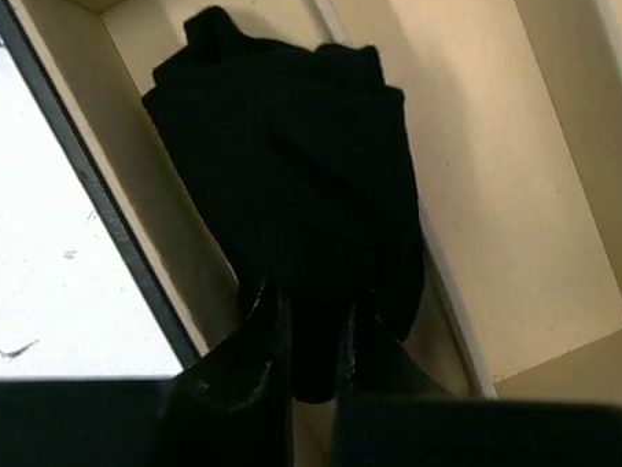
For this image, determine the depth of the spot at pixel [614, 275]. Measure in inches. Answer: 7 in.
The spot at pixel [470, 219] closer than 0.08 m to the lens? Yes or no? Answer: No.
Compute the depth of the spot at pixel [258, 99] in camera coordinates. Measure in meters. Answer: 0.13 m.
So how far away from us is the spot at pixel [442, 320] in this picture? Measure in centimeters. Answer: 17 cm.
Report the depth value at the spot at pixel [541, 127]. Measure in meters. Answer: 0.16 m.
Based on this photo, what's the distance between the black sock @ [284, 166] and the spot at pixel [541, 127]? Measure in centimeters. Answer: 8 cm.
